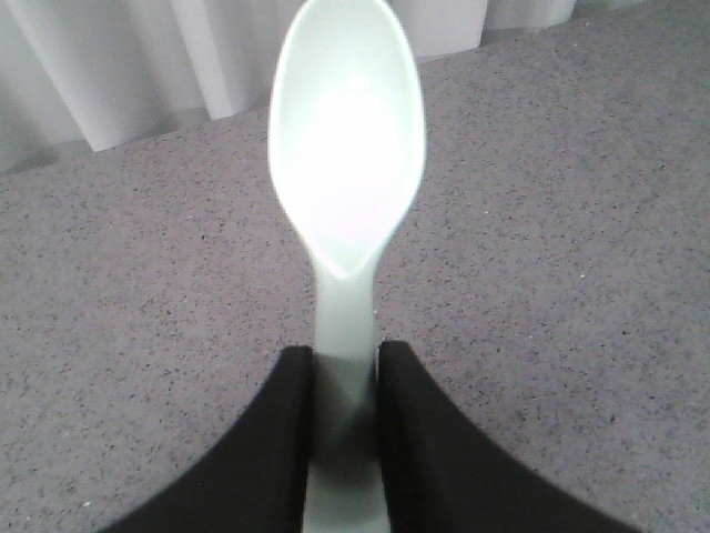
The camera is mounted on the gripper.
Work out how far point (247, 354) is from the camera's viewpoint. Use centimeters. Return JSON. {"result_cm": 44.0}
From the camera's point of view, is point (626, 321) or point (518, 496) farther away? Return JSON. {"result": "point (626, 321)"}
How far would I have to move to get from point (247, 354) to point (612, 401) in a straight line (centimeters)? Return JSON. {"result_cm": 27.7}
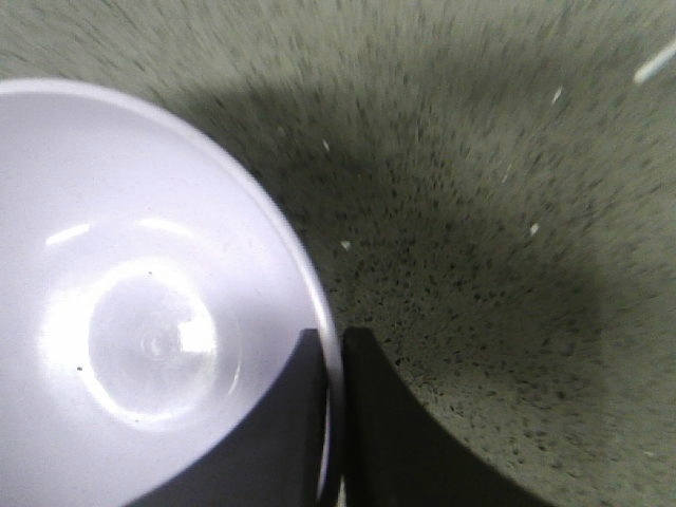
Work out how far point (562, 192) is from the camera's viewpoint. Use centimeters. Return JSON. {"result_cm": 20.6}
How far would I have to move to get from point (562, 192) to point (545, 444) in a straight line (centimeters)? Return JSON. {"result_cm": 9.6}
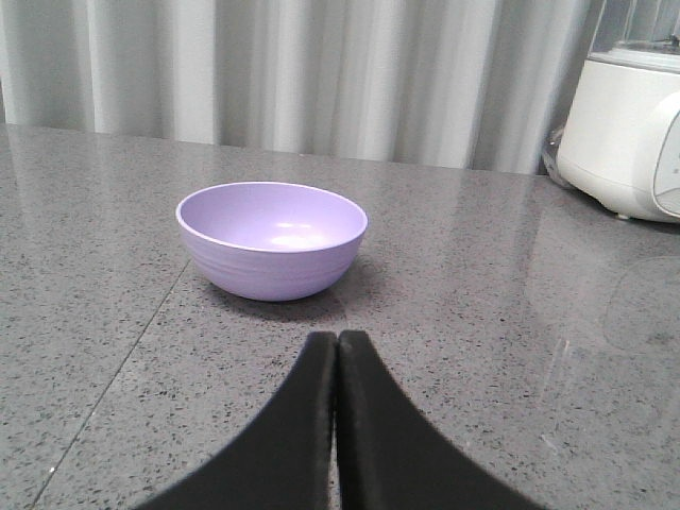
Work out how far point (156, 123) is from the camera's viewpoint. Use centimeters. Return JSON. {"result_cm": 79.8}
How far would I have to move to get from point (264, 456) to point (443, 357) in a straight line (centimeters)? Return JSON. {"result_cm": 27.9}
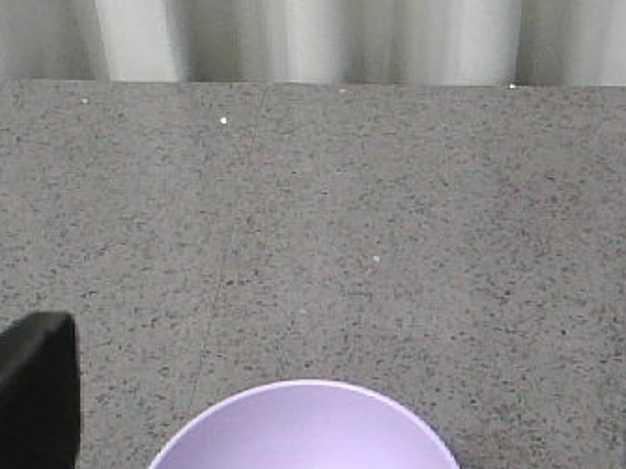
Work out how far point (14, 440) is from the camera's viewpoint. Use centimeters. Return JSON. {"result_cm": 9.4}
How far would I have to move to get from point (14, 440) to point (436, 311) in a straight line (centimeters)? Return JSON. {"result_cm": 44.6}
